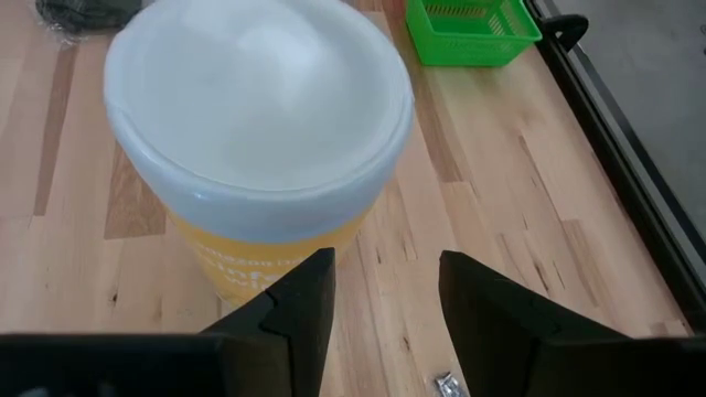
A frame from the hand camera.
[request] the depth at the cup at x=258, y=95? In cm, please.
[reply] 12.1
[request] sideways move needed to align with the cup? In cm, please.
[reply] 4.3 left
[request] In the gripper's own coordinates, how far up or down is the cup from its approach axis? In cm, please.
[reply] 4.6 up
